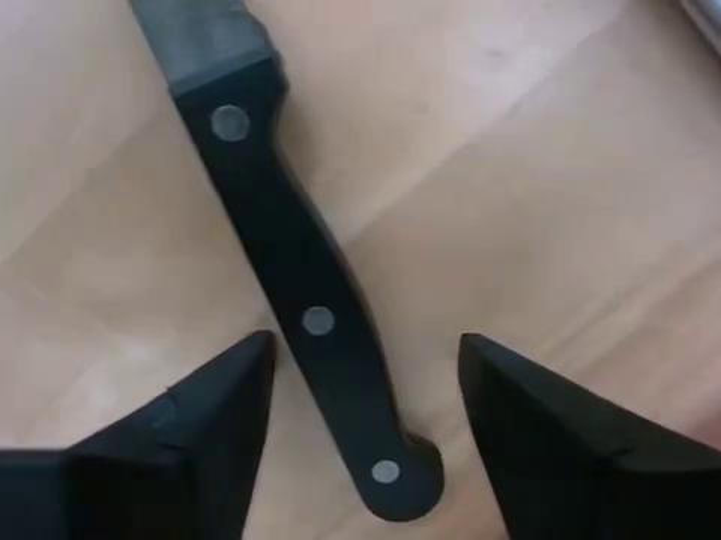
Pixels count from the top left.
### quick q: the black-handled knife located at (296, 257) under 20 cm from the cam?
yes

### quick q: the spot at (460, 249) under 20 cm from the cam?
yes

### quick q: the spot at (179, 140) under 5 cm from the cam?
no

### quick q: the spot at (670, 336) under 9 cm from the cam?
no

### quick q: the spot at (585, 75) under 5 cm from the cam?
no

